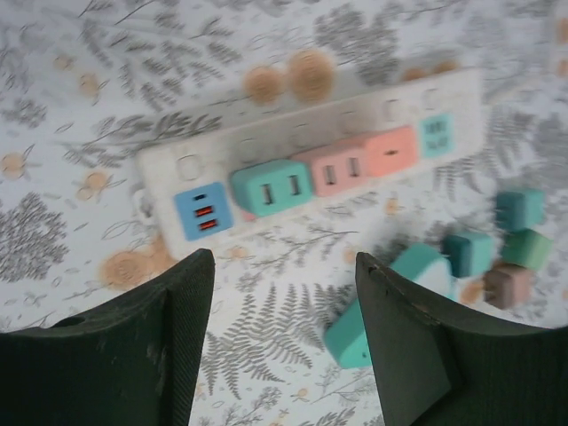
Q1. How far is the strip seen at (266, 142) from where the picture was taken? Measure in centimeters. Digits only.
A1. 24.6

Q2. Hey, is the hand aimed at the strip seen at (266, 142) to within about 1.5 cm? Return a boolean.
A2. false

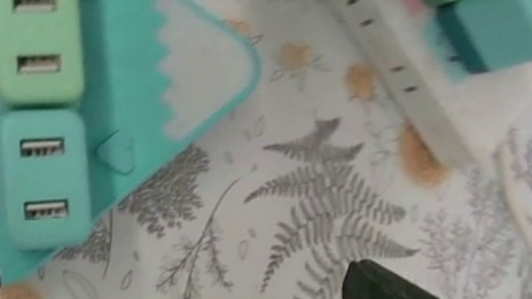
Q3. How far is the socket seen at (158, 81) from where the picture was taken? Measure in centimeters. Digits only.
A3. 23.7

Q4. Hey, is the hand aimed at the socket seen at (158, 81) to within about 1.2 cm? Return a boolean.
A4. false

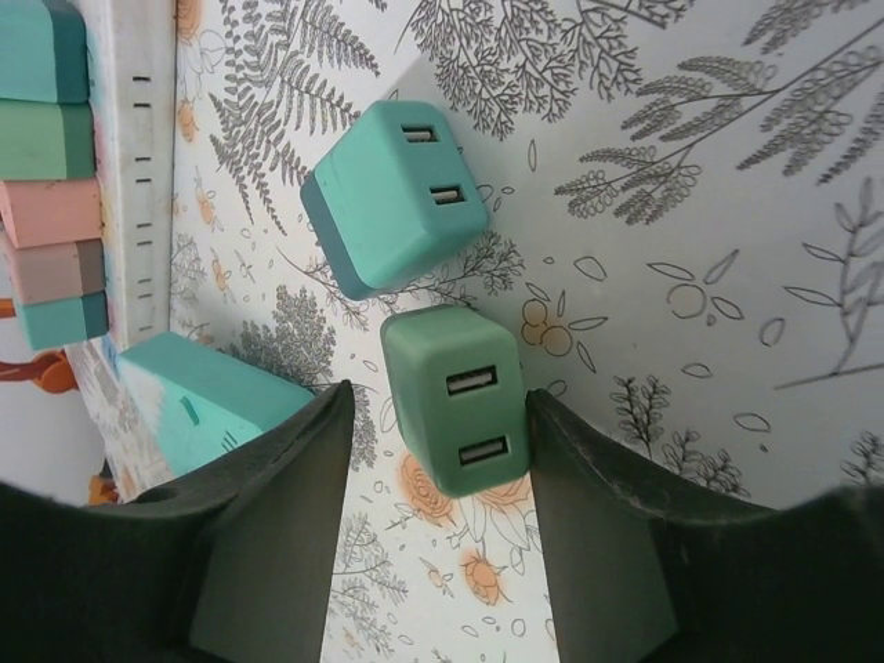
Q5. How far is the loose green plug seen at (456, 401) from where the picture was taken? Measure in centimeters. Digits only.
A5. 13.2

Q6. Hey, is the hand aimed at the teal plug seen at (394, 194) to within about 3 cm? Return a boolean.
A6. false

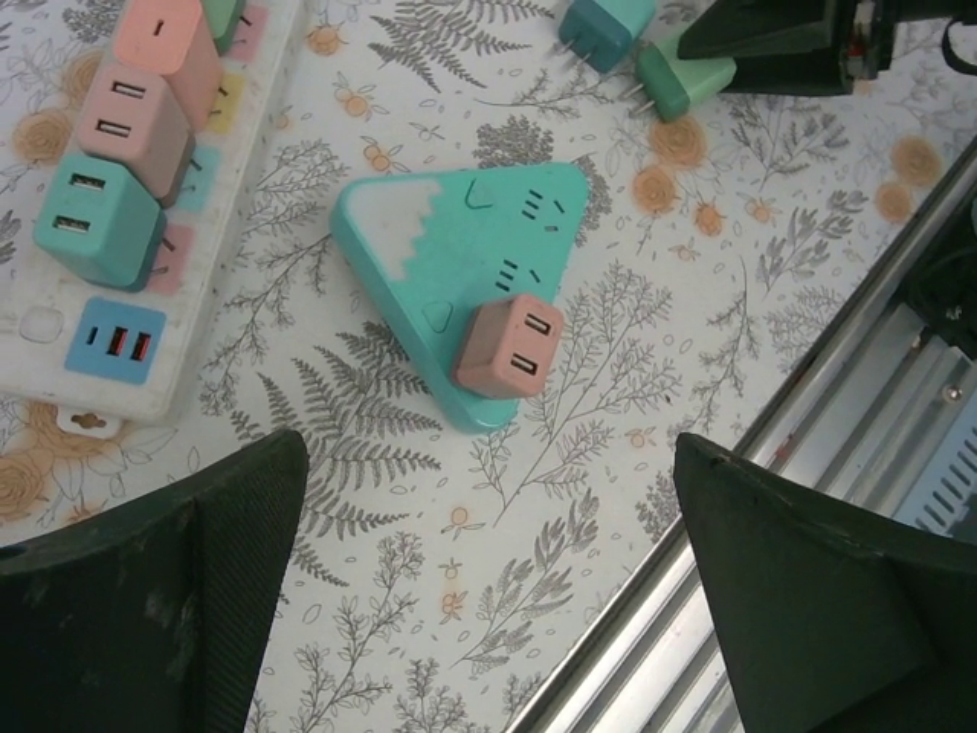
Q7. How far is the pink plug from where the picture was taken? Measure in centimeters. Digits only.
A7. 24.2

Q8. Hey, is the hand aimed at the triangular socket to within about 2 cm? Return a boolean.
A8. false

